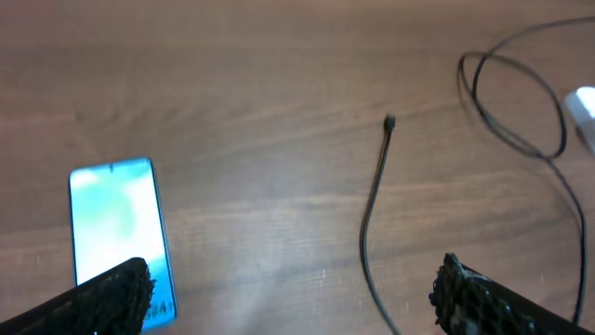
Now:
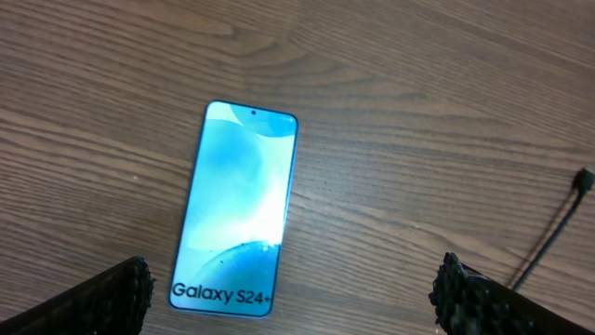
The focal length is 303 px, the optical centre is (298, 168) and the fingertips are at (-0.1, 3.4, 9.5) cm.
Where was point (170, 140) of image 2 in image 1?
[44, 216]
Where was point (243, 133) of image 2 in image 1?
[106, 186]
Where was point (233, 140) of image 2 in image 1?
[100, 194]
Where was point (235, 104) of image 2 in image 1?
[93, 166]
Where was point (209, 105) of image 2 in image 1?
[71, 175]
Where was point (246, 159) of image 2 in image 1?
[115, 205]
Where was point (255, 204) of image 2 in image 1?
[132, 237]
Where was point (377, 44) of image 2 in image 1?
[200, 85]
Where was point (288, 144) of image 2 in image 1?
[148, 180]
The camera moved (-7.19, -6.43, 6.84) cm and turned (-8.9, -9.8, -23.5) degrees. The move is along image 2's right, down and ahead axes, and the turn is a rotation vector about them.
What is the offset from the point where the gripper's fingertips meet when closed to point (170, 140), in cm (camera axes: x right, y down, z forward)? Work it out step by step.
In image 1: (44, 216)
Lens distortion: small
With the camera's turn undone = (44, 216) rotated by (8.9, 9.8, 23.5) degrees = (129, 83)
Parallax in y = 83 - 140 = -57 px
Pixels from centre = 83 - 168 = -85 px
Depth = (focal length * move down - pixels from centre * move ahead) / parallax = (303 * (-6.43) - (-85) * 6.84) / (-57) = (-1948.29 - (-581.4)) / (-57) = -1366.89 / (-57) = 24.0 cm
Right of the camera = (x - centre x) * depth / focal length = (170 - 298) * 24.0 / 303 = -10.1 cm
Down from the camera = (y - centre y) * depth / focal length = (140 - 168) * 24.0 / 303 = -2.2 cm
Offset = (right, down, depth) - fingertips = (-10.1, -2.2, 24.0) - (-0.1, 3.4, 9.5) = (-10.0, -5.6, 14.5) cm
Between the fingers? no
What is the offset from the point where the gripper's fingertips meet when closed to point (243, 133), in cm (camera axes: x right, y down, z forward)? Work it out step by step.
In image 1: (106, 186)
Lens distortion: small
With the camera's turn undone = (106, 186) rotated by (8.9, 9.8, 23.5) degrees = (185, 77)
Parallax in x = 185 - 243 = -58 px
Pixels from centre = 185 - 298 = -113 px
Depth = (focal length * move right - pixels from centre * move ahead) / parallax = (303 * (-7.19) - (-113) * 6.84) / (-58) = (-2178.57 - (-772.92)) / (-58) = -1405.65 / (-58) = 24.2 cm
Right of the camera = (x - centre x) * depth / focal length = (243 - 298) * 24.2 / 303 = -4.4 cm
Down from the camera = (y - centre y) * depth / focal length = (133 - 168) * 24.2 / 303 = -2.8 cm
Offset = (right, down, depth) - fingertips = (-4.4, -2.8, 24.2) - (-0.1, 3.4, 9.5) = (-4.3, -6.2, 14.7) cm
Between the fingers? no
